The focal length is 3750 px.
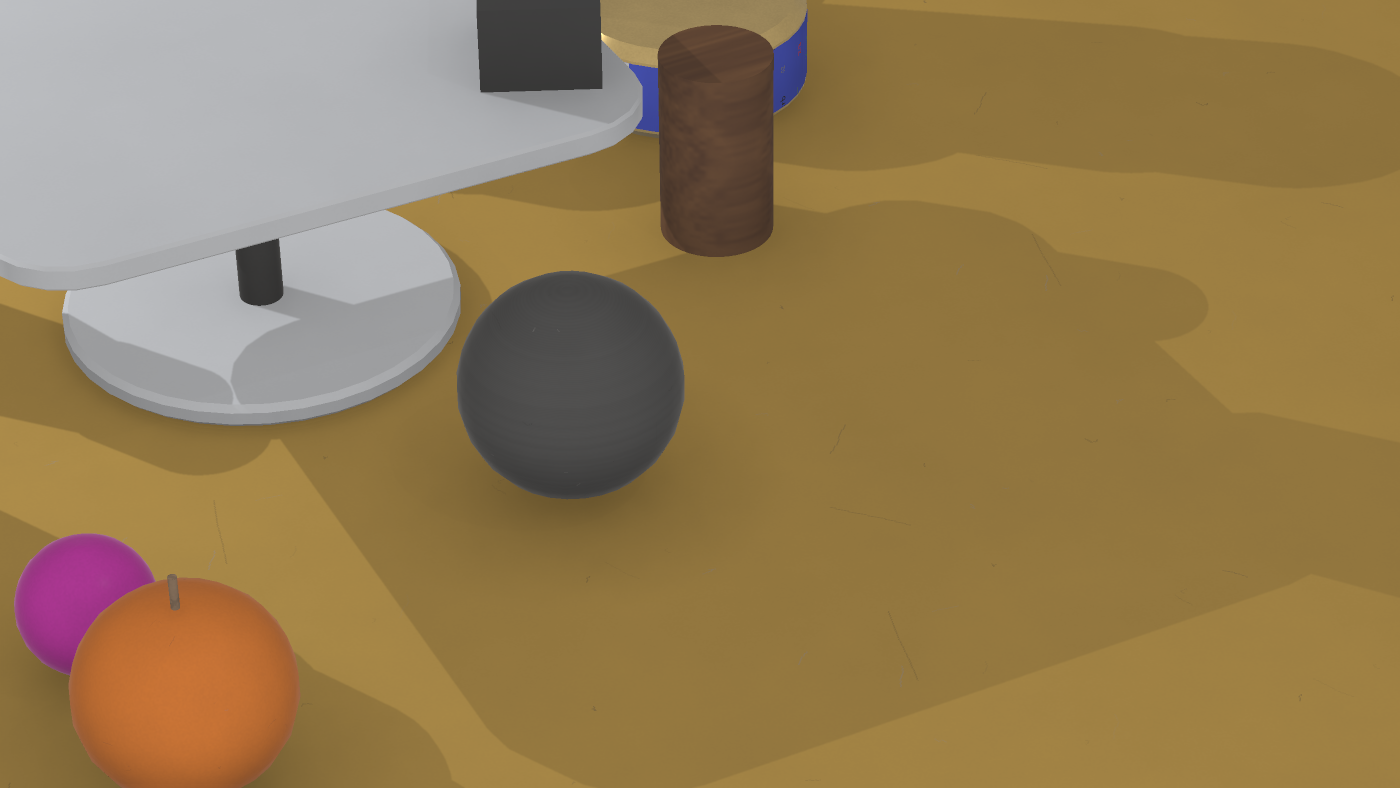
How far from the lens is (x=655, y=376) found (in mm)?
1080

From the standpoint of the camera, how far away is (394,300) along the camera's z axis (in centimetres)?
118.6

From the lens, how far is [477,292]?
1204mm

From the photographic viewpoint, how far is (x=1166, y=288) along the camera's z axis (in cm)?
120.2

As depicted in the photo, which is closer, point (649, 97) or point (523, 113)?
point (523, 113)

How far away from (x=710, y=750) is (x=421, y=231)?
0.267 meters

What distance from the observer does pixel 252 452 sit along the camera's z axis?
113.3 cm

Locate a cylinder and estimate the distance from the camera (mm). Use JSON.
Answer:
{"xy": [716, 140], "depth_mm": 1194}

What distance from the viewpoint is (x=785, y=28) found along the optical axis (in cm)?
127.5

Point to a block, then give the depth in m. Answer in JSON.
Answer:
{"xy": [539, 45], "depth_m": 1.113}

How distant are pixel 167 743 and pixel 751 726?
0.531ft

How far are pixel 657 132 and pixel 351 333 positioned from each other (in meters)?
0.156

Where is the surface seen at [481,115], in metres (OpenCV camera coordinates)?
(-0.065, -0.082, 1.110)

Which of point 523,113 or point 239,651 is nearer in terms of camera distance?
point 239,651

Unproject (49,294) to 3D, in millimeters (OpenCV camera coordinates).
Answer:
(-209, -32, 1205)

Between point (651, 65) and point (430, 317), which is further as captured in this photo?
point (651, 65)

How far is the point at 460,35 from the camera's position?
1.149 meters

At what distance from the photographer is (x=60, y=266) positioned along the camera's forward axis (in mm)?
1045

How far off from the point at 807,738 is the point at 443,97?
0.760 feet
